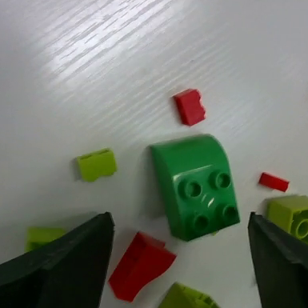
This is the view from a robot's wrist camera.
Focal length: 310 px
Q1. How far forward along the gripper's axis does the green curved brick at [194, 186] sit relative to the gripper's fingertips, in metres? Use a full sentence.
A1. The remaining forward travel before the fingers are even with the green curved brick at [194, 186] is 0.010 metres.

